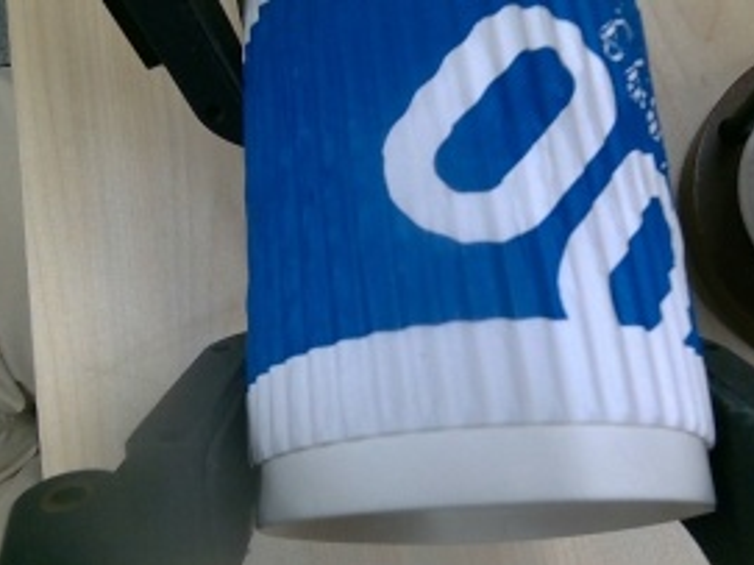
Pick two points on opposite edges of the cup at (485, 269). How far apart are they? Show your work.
Real size: about 5.0 cm
Endpoints: (253, 272), (684, 267)
Apparent size = sqrt((684 - 253)^2 + (272 - 267)^2) = 431 px
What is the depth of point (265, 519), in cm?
7.1
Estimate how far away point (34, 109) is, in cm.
21.4
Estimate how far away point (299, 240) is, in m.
0.067
